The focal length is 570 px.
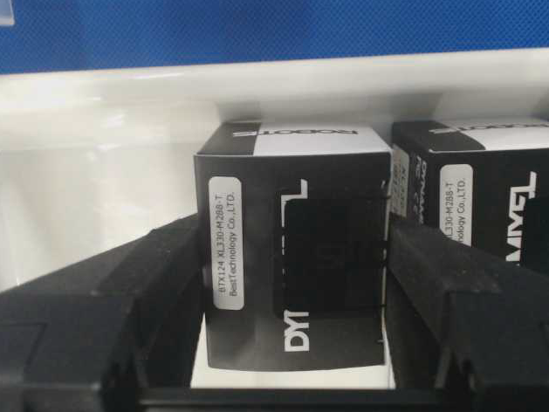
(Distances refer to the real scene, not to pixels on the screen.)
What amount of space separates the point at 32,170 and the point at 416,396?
0.156 m

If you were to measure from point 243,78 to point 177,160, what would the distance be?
0.142 ft

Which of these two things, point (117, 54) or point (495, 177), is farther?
point (117, 54)

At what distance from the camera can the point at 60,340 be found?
7.5cm

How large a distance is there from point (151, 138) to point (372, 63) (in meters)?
0.074

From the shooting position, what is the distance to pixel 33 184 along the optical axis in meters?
0.190

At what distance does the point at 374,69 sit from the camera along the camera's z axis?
0.153m

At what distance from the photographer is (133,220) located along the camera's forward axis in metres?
0.192

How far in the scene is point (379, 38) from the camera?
0.183 metres

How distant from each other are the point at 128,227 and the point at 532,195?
0.126 m

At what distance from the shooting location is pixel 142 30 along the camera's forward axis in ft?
0.601

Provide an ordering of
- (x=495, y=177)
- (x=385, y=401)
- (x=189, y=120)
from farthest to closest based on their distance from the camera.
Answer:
(x=189, y=120)
(x=495, y=177)
(x=385, y=401)

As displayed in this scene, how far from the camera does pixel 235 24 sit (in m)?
0.182

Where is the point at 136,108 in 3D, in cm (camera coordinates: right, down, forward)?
(-4.1, -2.9, 16.8)

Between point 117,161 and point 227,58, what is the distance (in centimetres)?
4.9

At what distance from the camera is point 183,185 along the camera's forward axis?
0.620 ft

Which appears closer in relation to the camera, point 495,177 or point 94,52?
point 495,177

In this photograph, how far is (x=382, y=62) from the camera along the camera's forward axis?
15.3 centimetres

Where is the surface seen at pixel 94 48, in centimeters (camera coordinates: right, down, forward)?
(-5.8, -5.1, 18.4)

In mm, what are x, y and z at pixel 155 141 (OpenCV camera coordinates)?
(-38, -21, 184)

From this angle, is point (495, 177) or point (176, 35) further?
point (176, 35)

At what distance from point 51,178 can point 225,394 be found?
137 millimetres

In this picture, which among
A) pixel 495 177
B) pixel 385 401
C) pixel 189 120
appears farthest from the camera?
pixel 189 120
